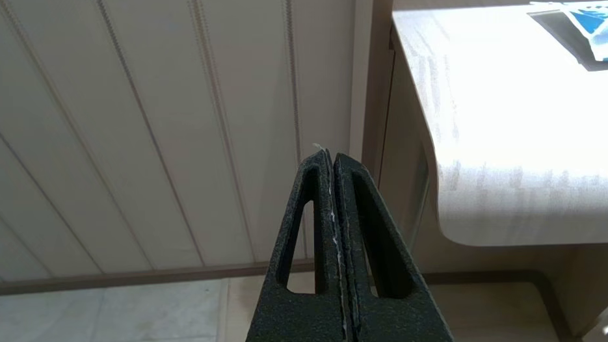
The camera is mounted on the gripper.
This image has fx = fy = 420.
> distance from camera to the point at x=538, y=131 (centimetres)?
30.5 centimetres
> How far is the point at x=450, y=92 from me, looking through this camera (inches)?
13.2 inches
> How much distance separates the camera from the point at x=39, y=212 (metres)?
0.897 metres
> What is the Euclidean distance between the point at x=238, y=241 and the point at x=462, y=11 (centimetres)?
73.9 centimetres
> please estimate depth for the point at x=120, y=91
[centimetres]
65.8 centimetres
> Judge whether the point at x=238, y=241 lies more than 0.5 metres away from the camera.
yes
